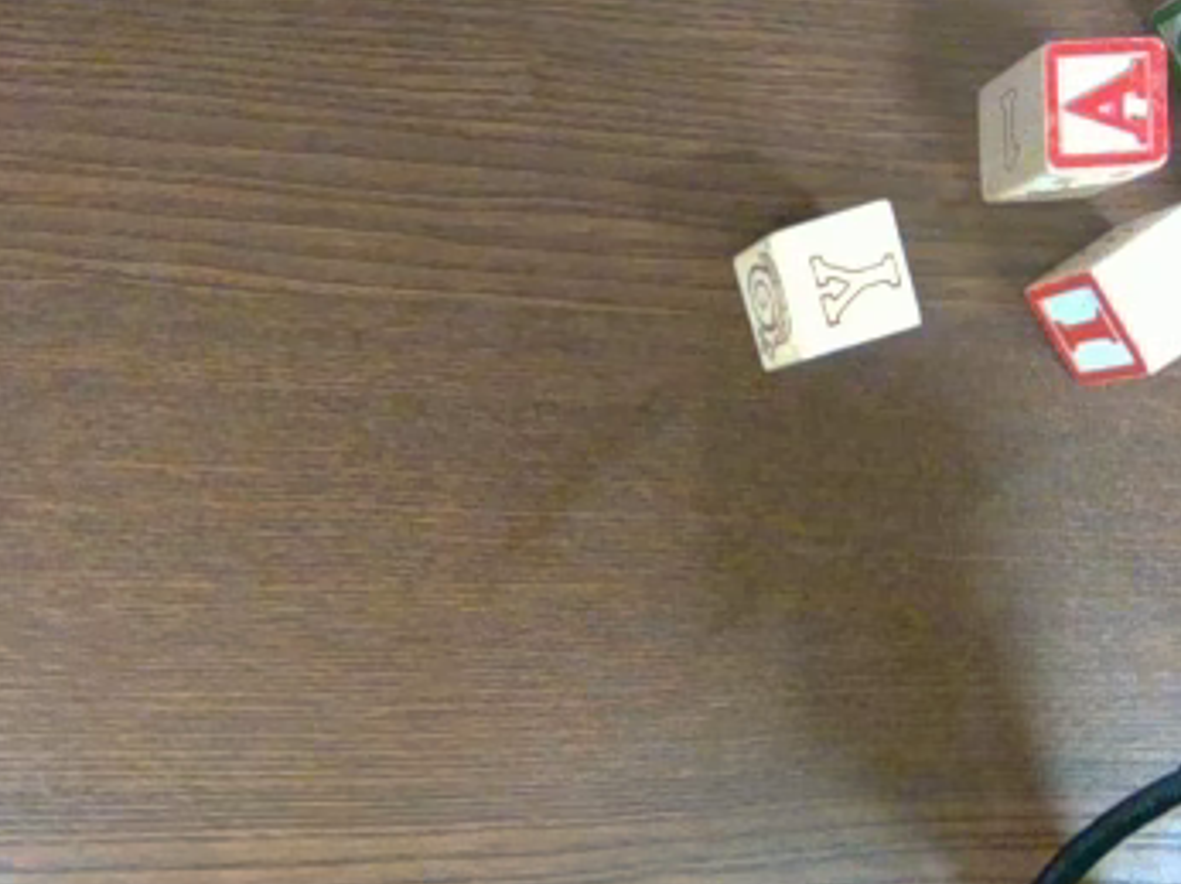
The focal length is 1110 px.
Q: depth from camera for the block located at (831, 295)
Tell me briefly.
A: Roughly 0.259 metres.
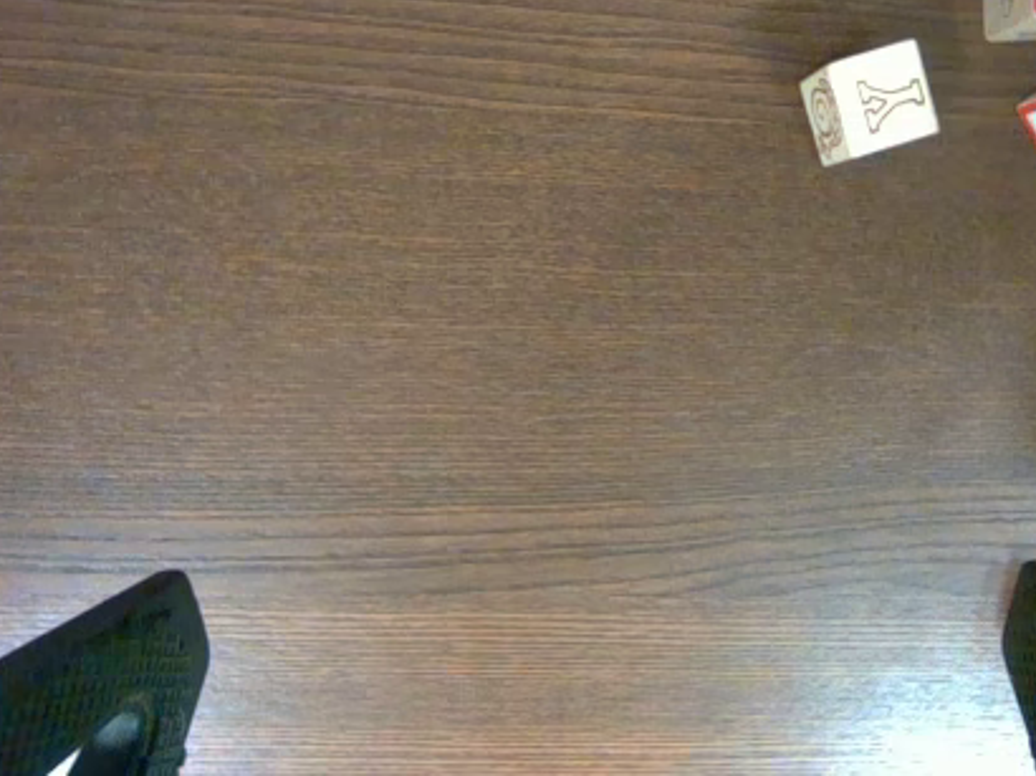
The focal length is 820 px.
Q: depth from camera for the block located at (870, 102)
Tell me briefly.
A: Roughly 0.256 metres.
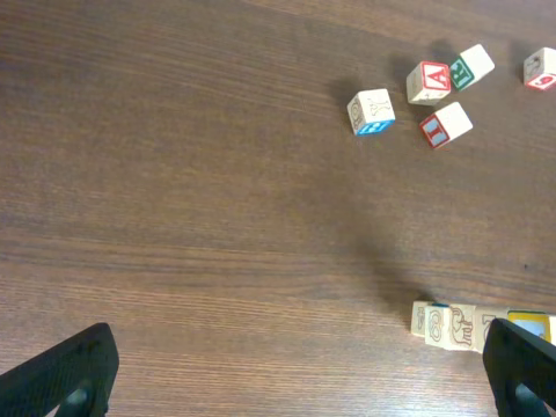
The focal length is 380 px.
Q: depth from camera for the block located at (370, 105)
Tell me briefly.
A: Roughly 0.340 metres.
